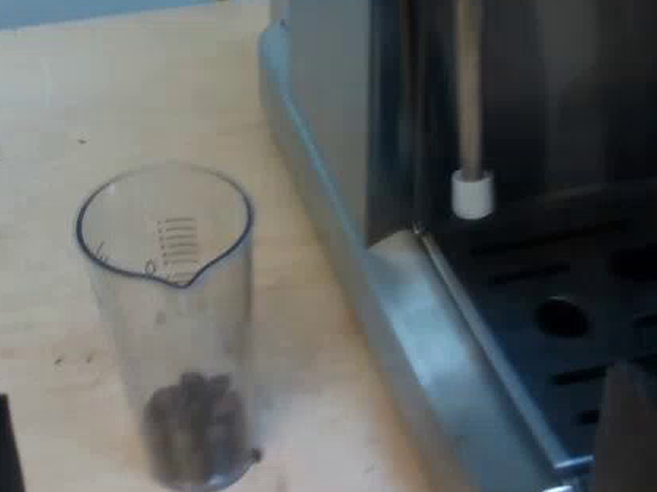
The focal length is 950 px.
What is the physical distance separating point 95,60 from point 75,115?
0.06 m

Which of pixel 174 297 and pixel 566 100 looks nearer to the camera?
pixel 174 297

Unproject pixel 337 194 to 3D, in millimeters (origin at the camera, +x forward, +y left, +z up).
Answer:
(388, -4, 21)

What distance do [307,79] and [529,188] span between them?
106 mm

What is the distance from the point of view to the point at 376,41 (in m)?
0.32

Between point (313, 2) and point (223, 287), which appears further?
point (313, 2)

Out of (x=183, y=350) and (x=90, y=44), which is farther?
(x=90, y=44)

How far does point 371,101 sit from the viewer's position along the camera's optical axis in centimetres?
33.0

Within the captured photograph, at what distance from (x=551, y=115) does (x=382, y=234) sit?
74 millimetres

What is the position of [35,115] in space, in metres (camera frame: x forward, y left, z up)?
(0.516, 0.160, 0.071)

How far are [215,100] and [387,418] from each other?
237 millimetres

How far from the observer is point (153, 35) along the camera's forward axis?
1.915ft

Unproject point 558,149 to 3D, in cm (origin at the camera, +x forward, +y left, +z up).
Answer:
(35.9, -8.4, 3.6)

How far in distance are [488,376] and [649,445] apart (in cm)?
20.6

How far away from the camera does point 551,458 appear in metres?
0.28

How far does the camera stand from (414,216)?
36.0cm

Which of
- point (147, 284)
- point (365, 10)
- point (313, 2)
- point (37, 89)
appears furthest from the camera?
point (37, 89)

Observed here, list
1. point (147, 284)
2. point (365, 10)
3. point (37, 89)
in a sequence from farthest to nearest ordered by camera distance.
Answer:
point (37, 89)
point (365, 10)
point (147, 284)

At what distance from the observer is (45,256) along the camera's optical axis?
43.0 cm

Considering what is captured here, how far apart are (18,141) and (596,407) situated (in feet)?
1.09

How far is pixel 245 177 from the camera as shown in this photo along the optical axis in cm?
47.7

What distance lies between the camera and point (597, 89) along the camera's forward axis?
34.7 cm

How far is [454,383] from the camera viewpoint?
12.18 inches
